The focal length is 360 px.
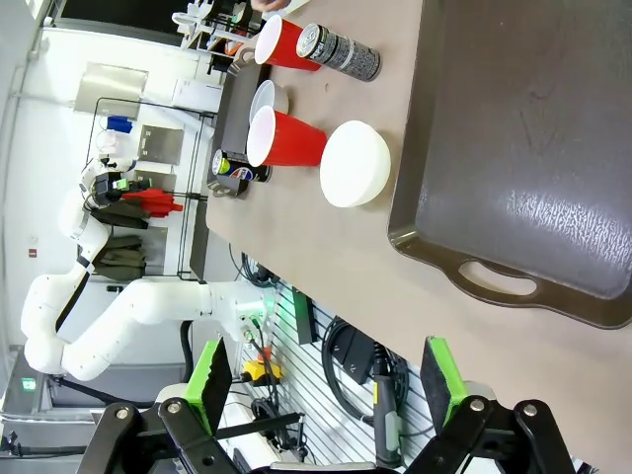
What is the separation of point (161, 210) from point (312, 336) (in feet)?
12.41

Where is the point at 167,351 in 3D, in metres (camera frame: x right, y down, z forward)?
(-1.985, 1.373, 4.219)

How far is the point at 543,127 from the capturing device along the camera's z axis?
275 millimetres

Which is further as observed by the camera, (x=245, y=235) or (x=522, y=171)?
(x=245, y=235)

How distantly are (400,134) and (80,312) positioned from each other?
4.61 m

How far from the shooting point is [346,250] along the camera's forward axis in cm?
51.9

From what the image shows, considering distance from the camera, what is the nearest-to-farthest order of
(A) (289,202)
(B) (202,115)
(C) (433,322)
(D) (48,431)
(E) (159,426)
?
(E) (159,426), (C) (433,322), (A) (289,202), (D) (48,431), (B) (202,115)

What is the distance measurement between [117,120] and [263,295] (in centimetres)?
379.3

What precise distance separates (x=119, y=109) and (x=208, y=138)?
1199mm

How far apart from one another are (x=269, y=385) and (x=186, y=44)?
10.659 feet

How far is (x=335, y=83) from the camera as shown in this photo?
0.56 metres

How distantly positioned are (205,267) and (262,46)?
4.03 meters

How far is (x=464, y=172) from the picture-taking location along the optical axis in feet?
1.16

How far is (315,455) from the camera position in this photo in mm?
799

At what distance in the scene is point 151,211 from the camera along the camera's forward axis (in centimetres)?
395.5

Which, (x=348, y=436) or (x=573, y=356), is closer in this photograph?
(x=573, y=356)

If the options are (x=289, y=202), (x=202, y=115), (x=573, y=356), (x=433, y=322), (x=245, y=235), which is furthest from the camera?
(x=202, y=115)

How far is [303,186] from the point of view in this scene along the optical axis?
0.63m

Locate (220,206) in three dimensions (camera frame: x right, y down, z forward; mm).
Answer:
(-290, -110, 1010)

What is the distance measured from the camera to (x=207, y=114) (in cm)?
410.3

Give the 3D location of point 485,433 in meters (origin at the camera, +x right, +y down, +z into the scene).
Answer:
(0.051, 0.058, 0.092)

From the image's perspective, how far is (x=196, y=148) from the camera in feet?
13.63

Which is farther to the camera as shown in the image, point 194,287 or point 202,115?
point 202,115
